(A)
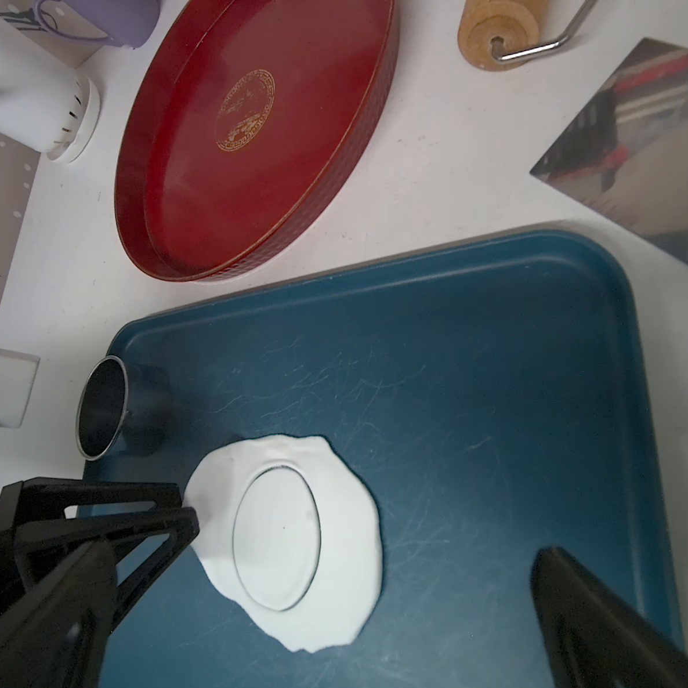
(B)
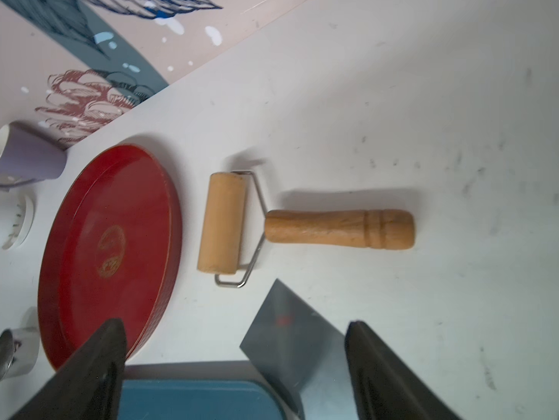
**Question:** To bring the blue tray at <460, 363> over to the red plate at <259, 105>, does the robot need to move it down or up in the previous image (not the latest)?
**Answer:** Up

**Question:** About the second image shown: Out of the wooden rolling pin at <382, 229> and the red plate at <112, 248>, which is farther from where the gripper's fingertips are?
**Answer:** The red plate

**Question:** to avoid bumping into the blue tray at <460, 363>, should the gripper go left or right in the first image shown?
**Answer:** Left

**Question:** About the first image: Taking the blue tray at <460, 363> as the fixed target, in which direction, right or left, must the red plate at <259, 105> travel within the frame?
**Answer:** Right

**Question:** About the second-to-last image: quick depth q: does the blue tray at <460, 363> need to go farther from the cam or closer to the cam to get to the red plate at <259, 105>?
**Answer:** Farther

